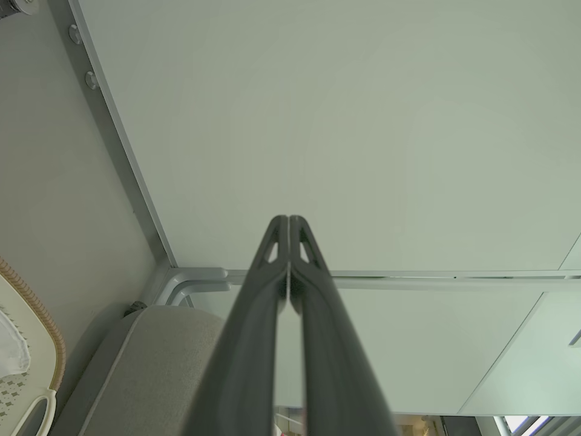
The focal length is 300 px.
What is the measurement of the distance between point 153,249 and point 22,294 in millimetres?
567

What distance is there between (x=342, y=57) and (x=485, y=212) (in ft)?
1.556

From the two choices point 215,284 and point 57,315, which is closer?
point 57,315

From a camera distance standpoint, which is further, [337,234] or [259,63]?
[337,234]

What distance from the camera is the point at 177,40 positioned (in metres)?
0.531

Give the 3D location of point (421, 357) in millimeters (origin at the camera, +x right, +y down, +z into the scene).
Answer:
(448, 477, 1032)

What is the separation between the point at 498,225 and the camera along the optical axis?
0.701 meters

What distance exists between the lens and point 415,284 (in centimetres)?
81.9

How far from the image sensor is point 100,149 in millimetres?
668

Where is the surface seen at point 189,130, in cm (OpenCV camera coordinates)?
(-22.0, -19.3, 63.3)

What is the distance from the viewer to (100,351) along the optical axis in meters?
0.639

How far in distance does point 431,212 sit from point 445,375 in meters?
0.741

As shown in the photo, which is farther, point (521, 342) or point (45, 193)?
point (521, 342)

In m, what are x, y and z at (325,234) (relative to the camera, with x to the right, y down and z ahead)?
(0.092, 0.040, 0.772)

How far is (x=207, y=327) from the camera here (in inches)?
26.70

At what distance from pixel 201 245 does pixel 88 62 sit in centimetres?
51.8

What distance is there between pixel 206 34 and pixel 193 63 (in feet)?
0.195

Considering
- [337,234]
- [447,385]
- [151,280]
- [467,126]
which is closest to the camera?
[467,126]

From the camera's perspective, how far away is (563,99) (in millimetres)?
528

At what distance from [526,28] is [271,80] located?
0.439m

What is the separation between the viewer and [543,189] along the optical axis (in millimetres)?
637

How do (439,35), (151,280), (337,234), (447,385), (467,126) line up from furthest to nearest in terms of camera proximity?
(447,385) → (151,280) → (337,234) → (467,126) → (439,35)

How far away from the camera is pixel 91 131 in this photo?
0.637m
